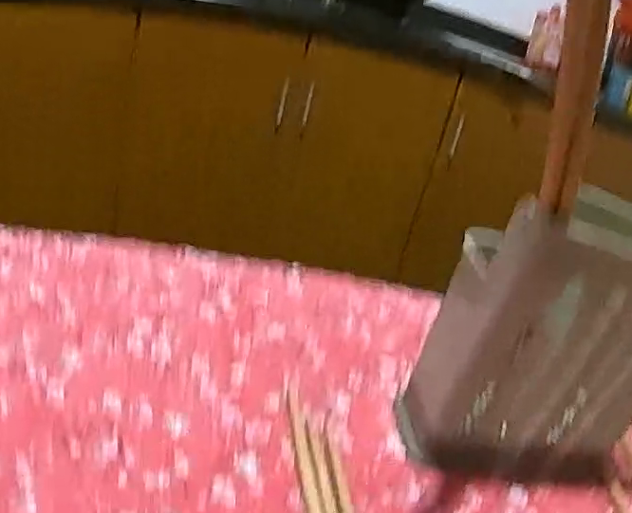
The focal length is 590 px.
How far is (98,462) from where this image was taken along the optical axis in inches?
8.90

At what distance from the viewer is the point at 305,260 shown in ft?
5.092

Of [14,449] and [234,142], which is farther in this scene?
[234,142]

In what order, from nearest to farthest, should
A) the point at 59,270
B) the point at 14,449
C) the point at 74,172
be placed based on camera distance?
the point at 14,449 < the point at 59,270 < the point at 74,172

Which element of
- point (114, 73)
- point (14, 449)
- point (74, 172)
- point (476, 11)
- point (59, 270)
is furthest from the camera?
point (476, 11)

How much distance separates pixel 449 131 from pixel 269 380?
1.240 metres

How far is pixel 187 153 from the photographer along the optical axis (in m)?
1.354

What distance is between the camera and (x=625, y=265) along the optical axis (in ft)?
0.732

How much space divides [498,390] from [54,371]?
21.7 centimetres

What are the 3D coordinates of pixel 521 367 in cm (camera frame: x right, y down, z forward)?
(9.4, 4.6, 25.1)

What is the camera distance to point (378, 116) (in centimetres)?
138.5

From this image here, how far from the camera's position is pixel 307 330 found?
356mm

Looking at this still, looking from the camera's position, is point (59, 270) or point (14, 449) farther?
point (59, 270)

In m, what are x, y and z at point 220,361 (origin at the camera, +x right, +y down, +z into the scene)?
(-0.052, 0.057, 0.309)

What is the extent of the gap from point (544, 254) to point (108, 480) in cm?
20.0

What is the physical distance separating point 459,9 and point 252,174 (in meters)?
1.002

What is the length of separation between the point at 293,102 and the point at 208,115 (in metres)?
0.197

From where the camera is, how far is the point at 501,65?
53.67 inches

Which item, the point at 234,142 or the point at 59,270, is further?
the point at 234,142

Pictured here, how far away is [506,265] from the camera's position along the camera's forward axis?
23.2cm

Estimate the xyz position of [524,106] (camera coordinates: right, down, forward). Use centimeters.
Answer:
(53.6, -40.7, 141.8)

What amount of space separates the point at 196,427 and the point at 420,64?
1.244m

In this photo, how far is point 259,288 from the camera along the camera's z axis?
0.383 meters
